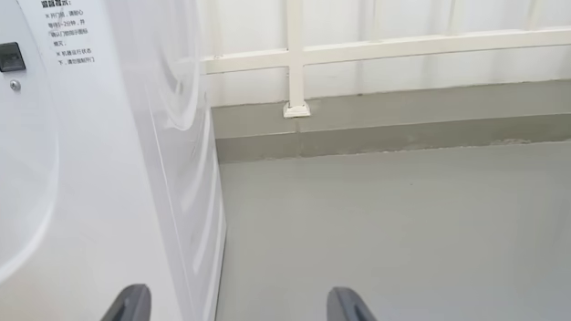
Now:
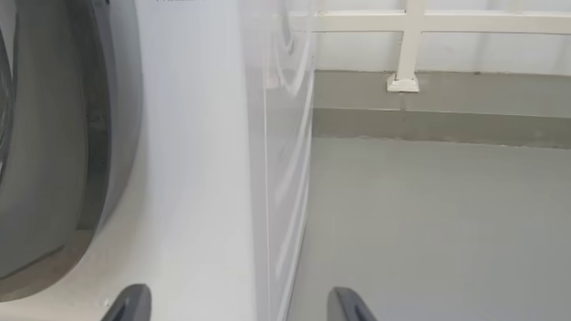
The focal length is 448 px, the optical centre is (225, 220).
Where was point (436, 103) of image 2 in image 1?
[326, 123]
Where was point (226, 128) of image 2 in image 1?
[124, 150]
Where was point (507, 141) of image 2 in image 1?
[390, 147]
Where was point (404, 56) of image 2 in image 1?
[293, 87]
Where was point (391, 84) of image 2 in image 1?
[286, 111]
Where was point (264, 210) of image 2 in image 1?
[169, 212]
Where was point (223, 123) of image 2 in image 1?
[122, 147]
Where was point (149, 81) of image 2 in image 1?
[62, 122]
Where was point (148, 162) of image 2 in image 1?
[70, 183]
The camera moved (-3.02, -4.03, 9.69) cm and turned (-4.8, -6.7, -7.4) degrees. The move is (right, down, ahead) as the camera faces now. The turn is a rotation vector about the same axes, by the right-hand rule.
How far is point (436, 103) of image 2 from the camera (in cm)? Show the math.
Match in image 1: (326, 123)
Lens distortion: small
Corrected for the turn = (326, 123) rotated by (4.8, 6.7, 7.4) degrees = (401, 97)
Disparity in x = 401 − 436 = -35 px
Pixels from centre = 401 − 225 = 176 px
Depth = (focal length × move right − pixels from centre × move ahead) ÷ disparity = (448 × (-3.02) − 176 × 9.69) ÷ (-35) = (-1352.96 − 1705.44) ÷ (-35) = -3058.4 ÷ (-35) = 87.4 cm
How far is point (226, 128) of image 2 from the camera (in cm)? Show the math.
Match in image 1: (124, 150)
Lens distortion: small
Corrected for the turn = (124, 150) rotated by (4.8, 6.7, 7.4) degrees = (189, 104)
Disparity in x = 189 − 226 = -37 px
Pixels from centre = 189 − 225 = -36 px
Depth = (focal length × move right − pixels from centre × move ahead) ÷ disparity = (448 × (-3.02) − (-36) × 9.69) ÷ (-37) = (-1352.96 − (-348.84)) ÷ (-37) = -1004.12 ÷ (-37) = 27.1 cm
